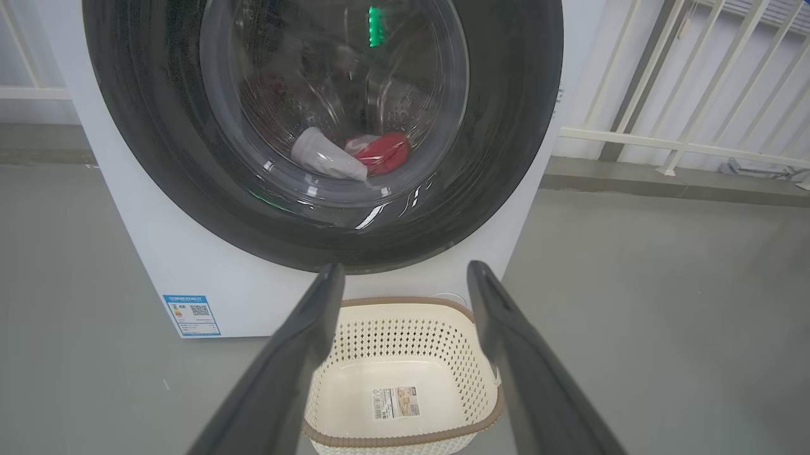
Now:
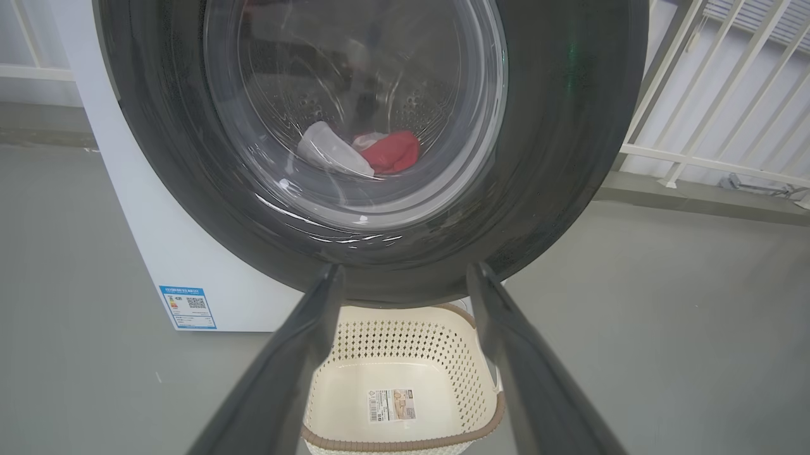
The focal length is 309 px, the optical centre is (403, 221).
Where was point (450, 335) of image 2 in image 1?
[451, 331]
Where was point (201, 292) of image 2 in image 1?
[204, 299]
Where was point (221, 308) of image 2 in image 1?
[224, 314]
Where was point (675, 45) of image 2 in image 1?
[666, 32]
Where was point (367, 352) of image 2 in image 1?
[369, 352]
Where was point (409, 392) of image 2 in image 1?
[412, 389]
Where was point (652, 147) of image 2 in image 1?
[648, 136]
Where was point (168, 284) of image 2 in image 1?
[171, 292]
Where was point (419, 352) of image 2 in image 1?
[421, 350]
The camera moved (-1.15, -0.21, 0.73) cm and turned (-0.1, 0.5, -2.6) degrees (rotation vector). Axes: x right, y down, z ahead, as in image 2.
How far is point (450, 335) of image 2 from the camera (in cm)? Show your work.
In image 1: (451, 331)
Lens distortion: small
Corrected for the turn = (451, 331) rotated by (0.1, -0.5, 2.6) degrees = (443, 332)
Parallax in x = 443 - 450 = -7 px, too small to triangulate
Estimated depth: about 53.8 cm
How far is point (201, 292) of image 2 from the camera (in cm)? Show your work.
In image 1: (204, 299)
Lens distortion: small
Corrected for the turn = (204, 299) rotated by (0.1, -0.5, 2.6) degrees = (197, 290)
Parallax in x = 197 - 201 = -4 px, too small to triangulate
Estimated depth: about 49.4 cm
